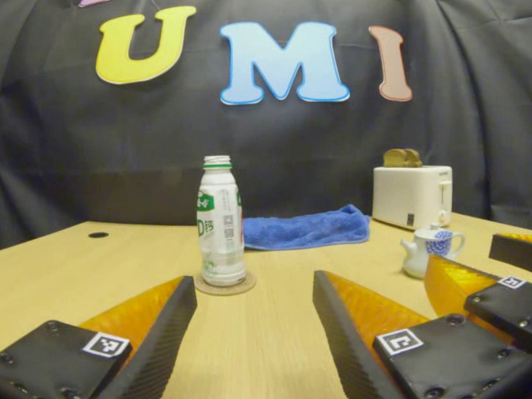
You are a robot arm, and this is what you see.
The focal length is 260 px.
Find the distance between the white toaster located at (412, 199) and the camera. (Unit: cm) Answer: 55.2cm
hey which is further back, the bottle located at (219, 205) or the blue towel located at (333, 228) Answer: The blue towel
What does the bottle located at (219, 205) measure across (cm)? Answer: 6.3cm
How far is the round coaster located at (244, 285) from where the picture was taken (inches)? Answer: 14.3in
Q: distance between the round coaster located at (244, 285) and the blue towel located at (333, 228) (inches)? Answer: 11.8in
